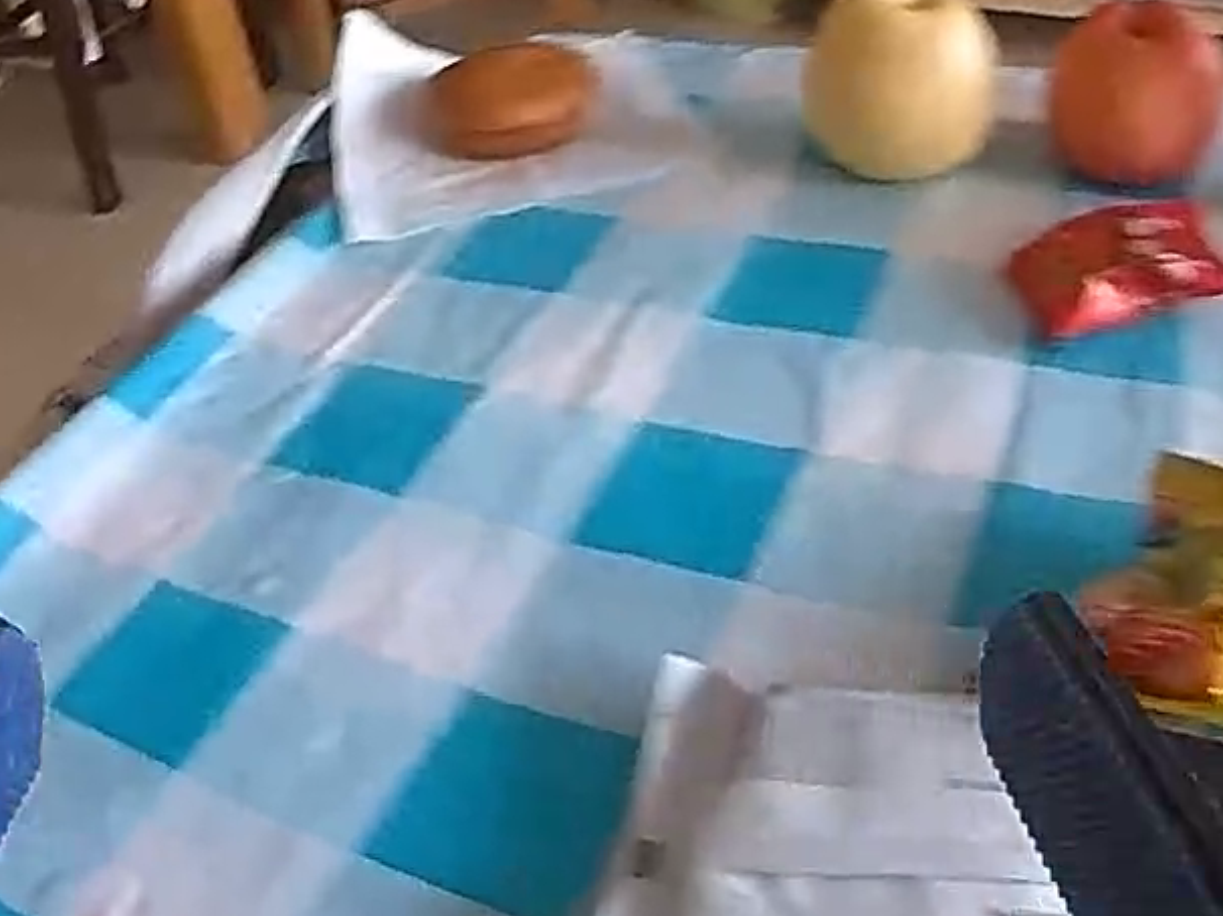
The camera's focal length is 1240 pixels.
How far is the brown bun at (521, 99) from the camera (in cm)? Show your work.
Physical size ≈ 8.5 cm
Edge pixels: (411, 120), (598, 86)
Apparent size = sqrt((598 - 411)^2 + (120 - 86)^2) = 190 px
Depth = focal length * physical size / apparent size = 1240 * 8.5 / 190 = 55.5 cm
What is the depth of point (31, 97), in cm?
198.1
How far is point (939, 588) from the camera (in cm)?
30.3
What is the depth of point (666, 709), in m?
0.269
